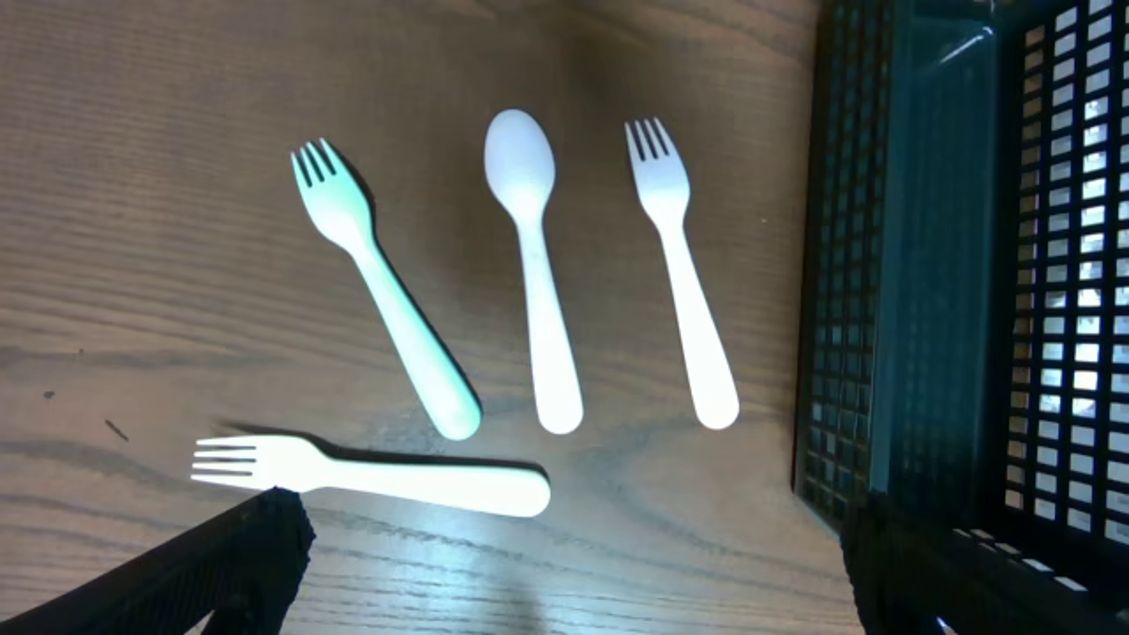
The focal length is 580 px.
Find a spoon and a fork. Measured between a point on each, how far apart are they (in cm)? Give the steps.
Spoon: at (535, 265), depth ≈ 28.2 cm
Fork: at (410, 336), depth ≈ 27.5 cm
Gap in the image plane ≈ 6.9 cm
Depth gap = 28.2 - 27.5 = 0.7 cm
Distance = √(gap in the image plane² + depth gap²) = √(6.9² + 0.7²) = 6.9 cm
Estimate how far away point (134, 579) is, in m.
0.06
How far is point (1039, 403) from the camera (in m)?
0.27
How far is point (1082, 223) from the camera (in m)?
0.26
